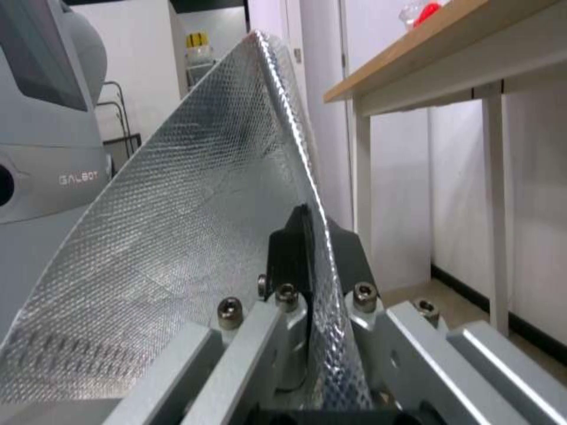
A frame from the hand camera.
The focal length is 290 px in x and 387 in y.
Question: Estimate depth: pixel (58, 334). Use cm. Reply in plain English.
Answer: The distance between the lens and pixel (58, 334) is 14.5 centimeters.

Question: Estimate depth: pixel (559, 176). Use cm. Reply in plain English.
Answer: The distance between the lens and pixel (559, 176) is 81.6 centimeters.

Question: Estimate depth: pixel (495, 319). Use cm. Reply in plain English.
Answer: The distance between the lens and pixel (495, 319) is 99.1 centimeters.

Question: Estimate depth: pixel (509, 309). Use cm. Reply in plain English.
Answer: The distance between the lens and pixel (509, 309) is 102.7 centimeters.

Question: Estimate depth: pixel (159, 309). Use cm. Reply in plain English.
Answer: The distance between the lens and pixel (159, 309) is 16.9 centimeters.

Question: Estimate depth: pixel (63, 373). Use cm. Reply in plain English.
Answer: The distance between the lens and pixel (63, 373) is 14.7 centimeters.

